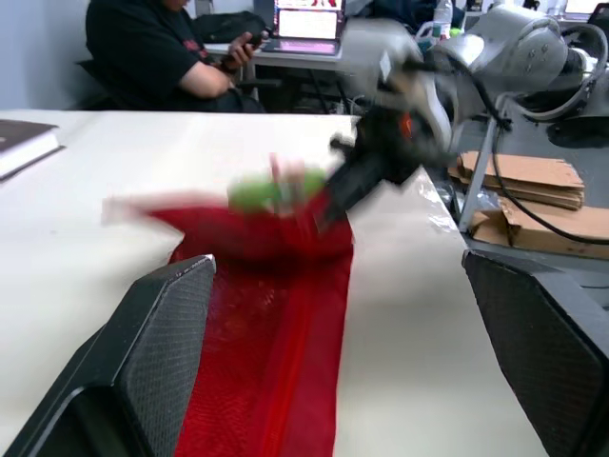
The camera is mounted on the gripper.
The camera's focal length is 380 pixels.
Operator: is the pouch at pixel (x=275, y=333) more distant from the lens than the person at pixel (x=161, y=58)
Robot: No
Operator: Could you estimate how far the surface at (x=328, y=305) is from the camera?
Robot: 313 mm
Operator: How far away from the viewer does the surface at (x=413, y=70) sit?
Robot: 254 mm
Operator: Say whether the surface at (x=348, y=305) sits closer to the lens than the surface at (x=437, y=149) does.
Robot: No
